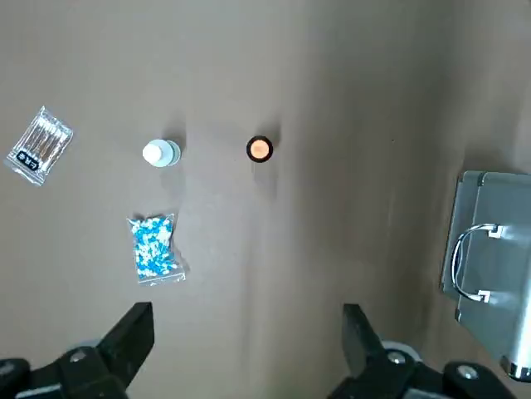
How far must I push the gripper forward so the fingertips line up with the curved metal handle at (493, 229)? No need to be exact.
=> Approx. 11 inches.
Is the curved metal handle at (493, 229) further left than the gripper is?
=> No.
